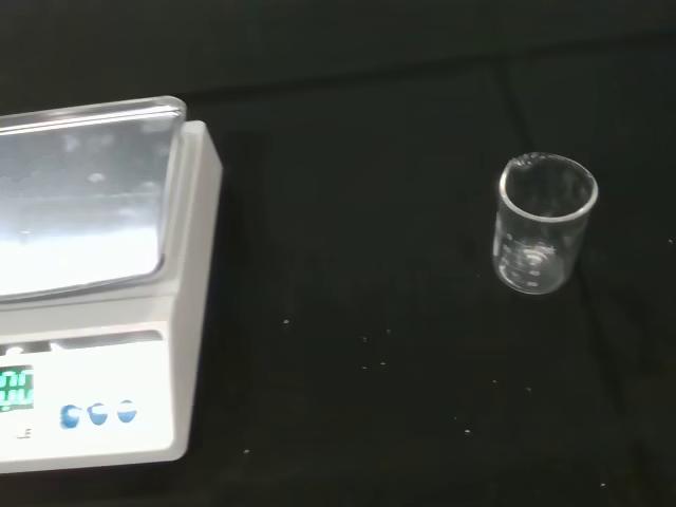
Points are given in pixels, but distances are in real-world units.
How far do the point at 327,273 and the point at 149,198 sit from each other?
0.127 m

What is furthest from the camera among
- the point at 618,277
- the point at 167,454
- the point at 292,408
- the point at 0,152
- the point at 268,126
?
the point at 268,126

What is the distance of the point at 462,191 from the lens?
47.5cm

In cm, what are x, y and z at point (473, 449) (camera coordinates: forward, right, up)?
(35.9, 7.3, -10.8)

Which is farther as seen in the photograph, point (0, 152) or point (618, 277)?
point (0, 152)

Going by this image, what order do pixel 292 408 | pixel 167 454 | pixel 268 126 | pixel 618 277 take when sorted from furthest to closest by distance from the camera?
pixel 268 126
pixel 618 277
pixel 292 408
pixel 167 454

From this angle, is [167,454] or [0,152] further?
[0,152]

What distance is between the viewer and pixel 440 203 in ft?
1.542

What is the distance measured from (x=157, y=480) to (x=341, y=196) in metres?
0.232

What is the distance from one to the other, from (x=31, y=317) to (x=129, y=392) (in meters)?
0.076

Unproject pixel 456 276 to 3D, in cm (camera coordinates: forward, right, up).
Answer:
(43.0, 7.7, -1.4)

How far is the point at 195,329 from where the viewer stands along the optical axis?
404mm

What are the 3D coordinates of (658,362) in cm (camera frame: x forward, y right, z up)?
(37.8, 18.4, -6.3)

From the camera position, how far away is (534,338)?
0.396m

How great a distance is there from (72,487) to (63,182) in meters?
0.189

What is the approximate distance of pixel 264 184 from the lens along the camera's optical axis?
501 mm

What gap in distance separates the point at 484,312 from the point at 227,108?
292 mm

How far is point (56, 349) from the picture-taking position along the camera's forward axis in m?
0.372

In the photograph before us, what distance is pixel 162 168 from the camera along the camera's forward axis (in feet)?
1.381

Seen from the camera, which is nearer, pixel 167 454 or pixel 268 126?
pixel 167 454

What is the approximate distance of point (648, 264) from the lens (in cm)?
42.0

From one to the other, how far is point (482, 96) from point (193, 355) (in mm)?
314

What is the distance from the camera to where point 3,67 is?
636 mm
